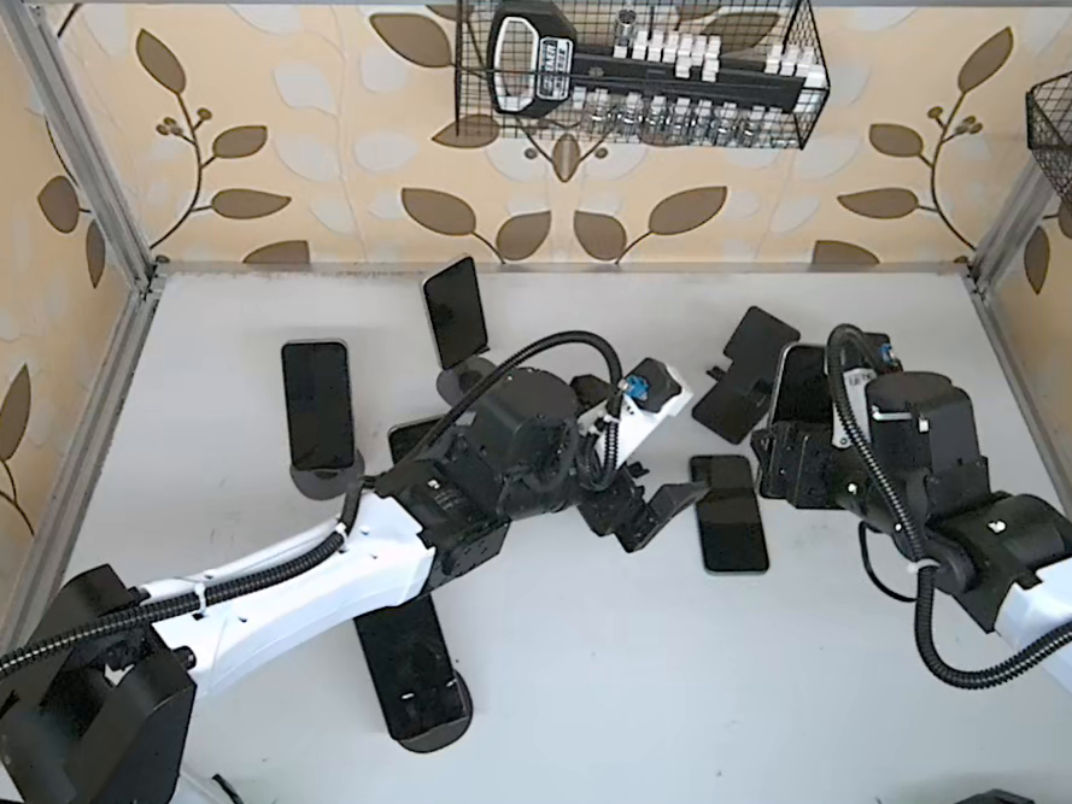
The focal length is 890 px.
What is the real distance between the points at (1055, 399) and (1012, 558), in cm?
72.4
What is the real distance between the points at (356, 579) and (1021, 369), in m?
1.01
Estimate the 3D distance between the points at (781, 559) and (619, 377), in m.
0.41
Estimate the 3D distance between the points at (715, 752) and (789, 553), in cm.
22.9
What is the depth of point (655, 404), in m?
0.66
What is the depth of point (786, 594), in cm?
94.9
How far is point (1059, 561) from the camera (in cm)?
53.5
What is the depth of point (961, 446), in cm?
59.6
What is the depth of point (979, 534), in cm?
56.0
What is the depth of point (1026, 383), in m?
1.16
